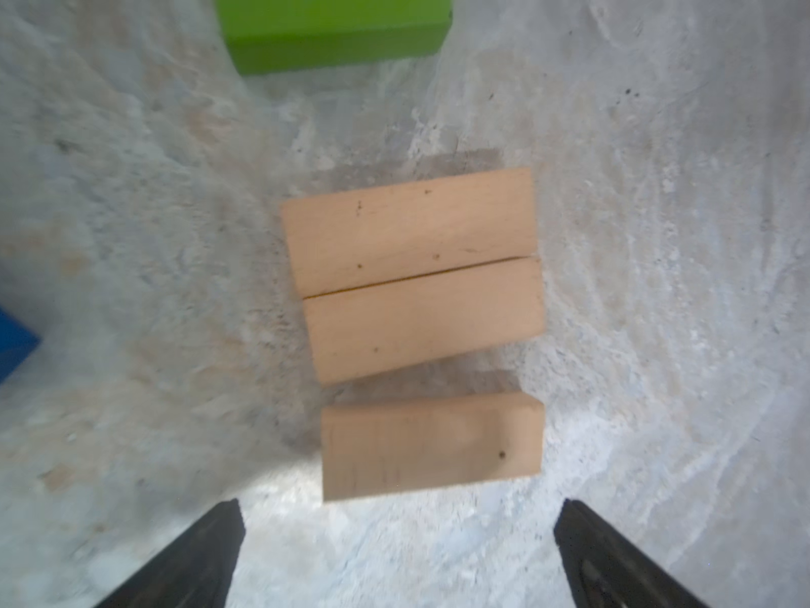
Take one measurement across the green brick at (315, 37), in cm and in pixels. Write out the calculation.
Actual size ≈ 5.9 cm
Opposite edges: (224, 37), (445, 37)
Size in pixels = 445 - 224 = 221 px
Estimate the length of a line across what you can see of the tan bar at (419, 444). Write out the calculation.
Actual size ≈ 7.5 cm
Opposite edges: (321, 454), (543, 432)
Size in pixels = √((543 - 321)² + (454 - 432)²) = 223 px
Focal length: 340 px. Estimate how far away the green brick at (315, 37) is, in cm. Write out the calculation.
Distance from the camera = focal length × actual size / size in pixels = 340 × 5.9 / 221 = 9.1 cm
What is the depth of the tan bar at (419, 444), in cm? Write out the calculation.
Distance from the camera = focal length × actual size / size in pixels = 340 × 7.5 / 223 = 11.4 cm
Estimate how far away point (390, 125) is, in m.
0.107
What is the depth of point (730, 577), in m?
0.170
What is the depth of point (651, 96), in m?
0.125
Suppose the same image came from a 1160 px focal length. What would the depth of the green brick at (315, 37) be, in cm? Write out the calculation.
Distance from the camera = focal length × actual size / size in pixels = 1160 × 5.9 / 221 = 31.0 cm
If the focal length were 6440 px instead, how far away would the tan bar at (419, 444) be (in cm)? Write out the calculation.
Distance from the camera = focal length × actual size / size in pixels = 6440 × 7.5 / 223 = 216.6 cm
